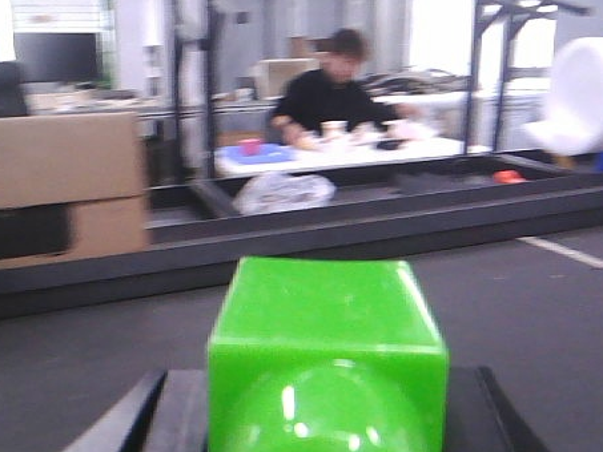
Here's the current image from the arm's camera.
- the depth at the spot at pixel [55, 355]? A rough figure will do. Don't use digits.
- Eight hundred eighty-five millimetres
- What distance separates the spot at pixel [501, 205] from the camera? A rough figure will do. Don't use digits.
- One thousand three hundred two millimetres
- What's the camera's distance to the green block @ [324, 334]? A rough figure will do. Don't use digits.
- Ninety-six millimetres
